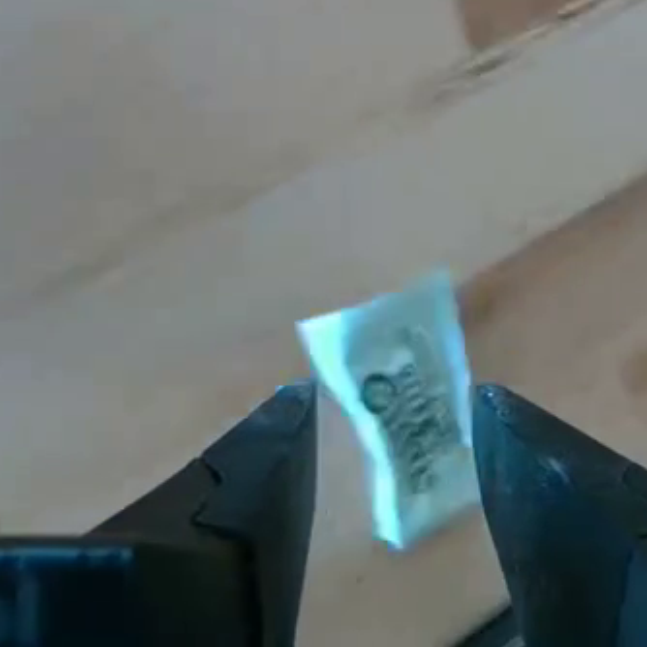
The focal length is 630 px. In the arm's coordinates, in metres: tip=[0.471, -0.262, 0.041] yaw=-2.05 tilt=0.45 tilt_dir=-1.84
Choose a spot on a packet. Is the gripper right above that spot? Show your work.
Packet: at (386, 347)
Where the gripper would land: (339, 367)
Offset right in the picture ≈ 0.011 m
Offset up in the picture ≈ 0.002 m
Picture right, in the arm's axes = (cos(yaw), sin(yaw)) = (cos(-2.05), sin(-2.05)) = (-0.461, -0.887)
Picture up, in the arm's axes = (-sin(yaw), cos(yaw)) = (0.887, -0.461)
Move = offset right × picture right + offset up × picture up = 0.011 × (-0.461, -0.887) + 0.002 × (0.887, -0.461) = (-0.003, -0.011) m
New position = tip + move = (0.471, -0.262) + (-0.003, -0.011) = (0.468, -0.273) m
Distance to move = √((-0.003)² + (-0.011)²) = 0.011 m
Lined up (within 0.02 m)? 0.011 < 0.02, so yes
